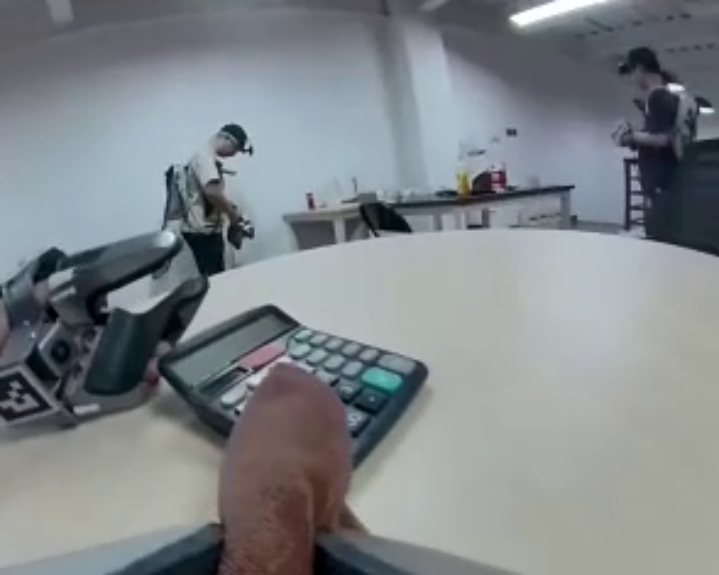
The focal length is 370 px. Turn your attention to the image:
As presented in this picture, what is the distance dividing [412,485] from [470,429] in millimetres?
61

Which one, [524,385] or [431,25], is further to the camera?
[431,25]

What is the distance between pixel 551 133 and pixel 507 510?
245.60 inches

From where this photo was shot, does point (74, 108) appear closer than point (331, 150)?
Yes

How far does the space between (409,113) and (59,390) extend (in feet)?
13.684

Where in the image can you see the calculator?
(306, 358)

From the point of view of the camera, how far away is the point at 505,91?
15.509 ft

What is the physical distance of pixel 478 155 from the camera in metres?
4.373

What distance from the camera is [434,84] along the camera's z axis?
383.1 cm

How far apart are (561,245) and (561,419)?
523 mm

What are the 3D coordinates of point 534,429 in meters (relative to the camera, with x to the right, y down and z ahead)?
(0.109, 0.082, 0.212)

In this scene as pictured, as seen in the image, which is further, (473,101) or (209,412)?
(473,101)

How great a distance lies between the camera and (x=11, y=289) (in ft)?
0.646

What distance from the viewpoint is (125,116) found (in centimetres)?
258.2

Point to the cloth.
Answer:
[267,556]

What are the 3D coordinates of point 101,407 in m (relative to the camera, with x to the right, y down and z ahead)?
(-0.192, 0.087, 0.222)

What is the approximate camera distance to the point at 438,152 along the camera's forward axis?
3957mm

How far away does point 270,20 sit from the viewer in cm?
309.5

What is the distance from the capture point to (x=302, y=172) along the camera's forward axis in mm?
3456
